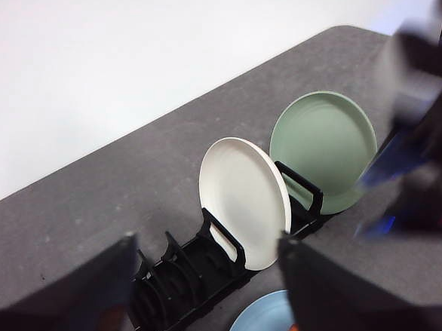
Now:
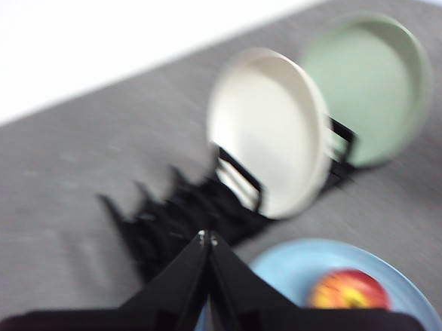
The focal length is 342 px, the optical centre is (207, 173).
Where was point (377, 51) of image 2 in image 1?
[333, 116]
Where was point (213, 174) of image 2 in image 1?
[203, 231]
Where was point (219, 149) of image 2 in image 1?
[206, 212]
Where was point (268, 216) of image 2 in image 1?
[249, 268]
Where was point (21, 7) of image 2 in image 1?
[27, 93]
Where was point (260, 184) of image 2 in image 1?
[238, 243]
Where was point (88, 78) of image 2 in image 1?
[91, 140]
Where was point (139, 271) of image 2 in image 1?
[144, 330]
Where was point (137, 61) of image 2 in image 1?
[133, 120]
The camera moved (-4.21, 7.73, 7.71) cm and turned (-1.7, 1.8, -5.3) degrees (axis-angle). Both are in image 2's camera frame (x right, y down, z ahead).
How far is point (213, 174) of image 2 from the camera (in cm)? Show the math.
Match in image 1: (203, 231)
Lens distortion: small
With the camera's turn undone = (203, 231) rotated by (1.7, -1.8, 5.3) degrees = (187, 220)
Shift in y = 220 - 174 = 46 px
Pixels from centre = 220 - 173 = 47 px
Depth = (focal length × move down - pixels from centre × move ahead) / shift = (342 × 7.73 - 47 × 7.71) / 46 = (2643.66 - 362.37) / 46 = 2281.29 / 46 = 49.6 cm
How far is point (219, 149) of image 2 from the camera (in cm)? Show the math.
Match in image 1: (206, 212)
Lens distortion: small
With the camera's turn undone = (206, 212) rotated by (1.7, -1.8, 5.3) degrees = (192, 201)
Shift in y = 201 - 149 = 52 px
Pixels from centre = 201 - 173 = 28 px
Depth = (focal length × move down - pixels from centre × move ahead) / shift = (342 × 7.73 - 28 × 7.71) / 52 = (2643.66 - 215.88) / 52 = 2427.78 / 52 = 46.7 cm
